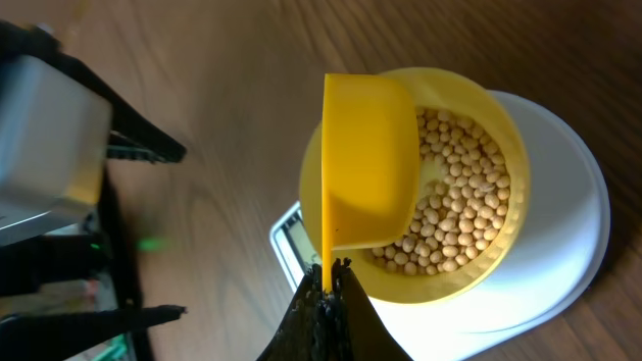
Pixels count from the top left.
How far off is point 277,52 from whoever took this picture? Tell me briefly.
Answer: In this image, the depth of point 277,52 is roughly 0.346 m.
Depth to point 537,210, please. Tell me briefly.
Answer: The camera is separated from point 537,210 by 0.167 m.
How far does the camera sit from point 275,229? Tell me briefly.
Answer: The camera sees point 275,229 at a depth of 0.295 m.
